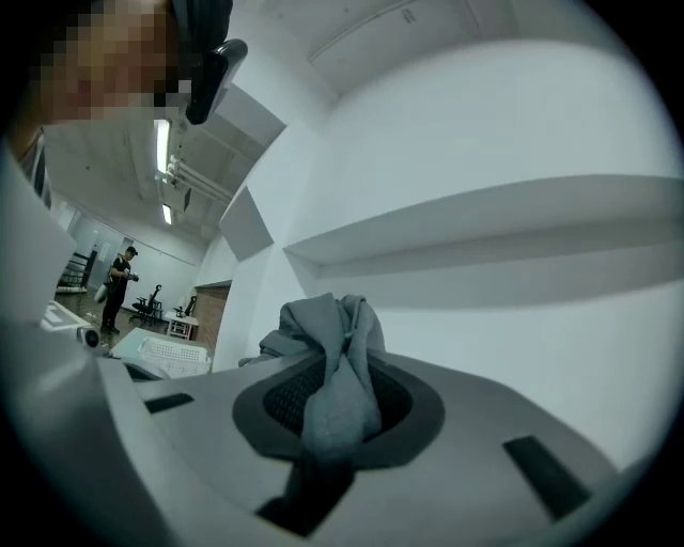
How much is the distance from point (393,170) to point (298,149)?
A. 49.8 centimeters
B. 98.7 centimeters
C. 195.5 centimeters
A
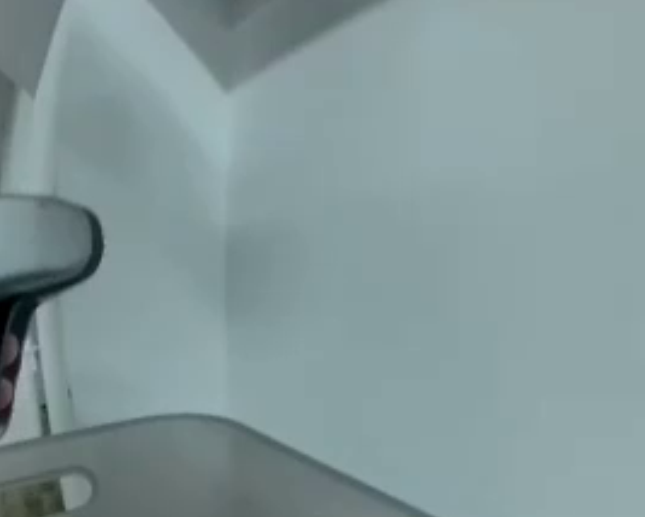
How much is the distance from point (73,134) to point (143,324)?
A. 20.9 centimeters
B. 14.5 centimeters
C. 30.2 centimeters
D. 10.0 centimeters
A
